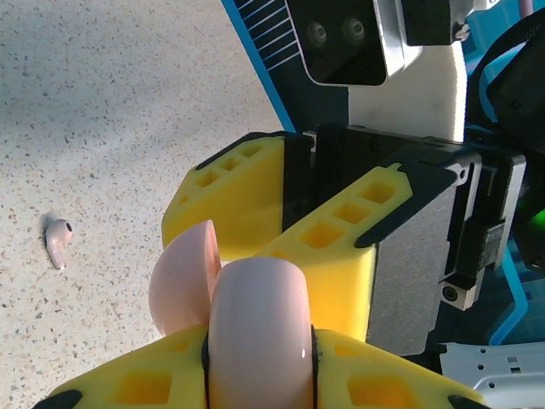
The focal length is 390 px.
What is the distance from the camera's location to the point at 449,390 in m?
0.07

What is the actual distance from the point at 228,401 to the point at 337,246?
4.8 cm

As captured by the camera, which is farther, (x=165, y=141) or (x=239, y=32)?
(x=239, y=32)

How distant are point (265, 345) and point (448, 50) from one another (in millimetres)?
119

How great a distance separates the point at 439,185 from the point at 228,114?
1.382 ft

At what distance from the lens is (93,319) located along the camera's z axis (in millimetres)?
260

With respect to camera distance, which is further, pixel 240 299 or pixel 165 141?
pixel 165 141

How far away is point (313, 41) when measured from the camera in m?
0.15

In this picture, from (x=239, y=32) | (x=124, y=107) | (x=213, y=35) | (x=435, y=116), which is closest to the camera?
(x=435, y=116)

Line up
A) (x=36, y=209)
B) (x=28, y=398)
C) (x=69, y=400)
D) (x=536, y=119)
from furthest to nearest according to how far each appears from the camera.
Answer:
(x=36, y=209), (x=28, y=398), (x=536, y=119), (x=69, y=400)

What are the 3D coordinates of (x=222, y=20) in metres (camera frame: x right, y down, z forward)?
(-0.074, -0.273, 0.574)

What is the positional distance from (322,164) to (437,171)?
65mm

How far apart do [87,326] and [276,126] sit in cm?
44.0

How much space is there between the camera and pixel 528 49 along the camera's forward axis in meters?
0.17

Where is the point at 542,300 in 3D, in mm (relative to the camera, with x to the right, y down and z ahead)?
(475, 169, 695)

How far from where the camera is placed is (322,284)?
9.7 cm

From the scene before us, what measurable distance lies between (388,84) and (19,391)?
9.70 inches

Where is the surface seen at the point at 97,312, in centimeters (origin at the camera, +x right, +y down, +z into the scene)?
(-12.1, 7.5, 26.4)

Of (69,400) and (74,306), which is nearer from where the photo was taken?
(69,400)

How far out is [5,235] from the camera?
228 millimetres

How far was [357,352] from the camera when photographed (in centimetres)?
7.6

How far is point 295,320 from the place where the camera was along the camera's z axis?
0.233 ft

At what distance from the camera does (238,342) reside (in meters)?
0.07
